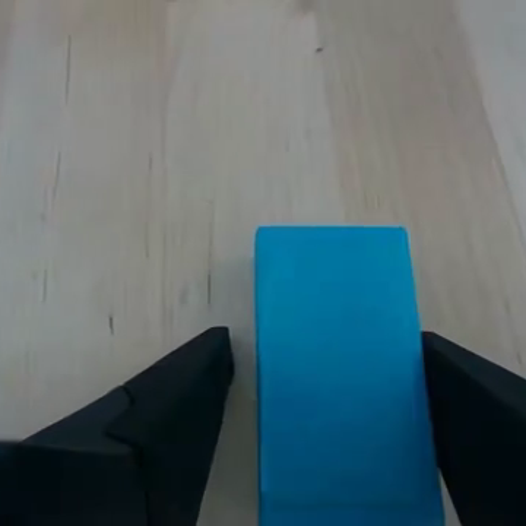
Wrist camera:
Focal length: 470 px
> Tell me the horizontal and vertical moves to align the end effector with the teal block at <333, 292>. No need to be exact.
Right 1 millimeter, up 20 millimeters.
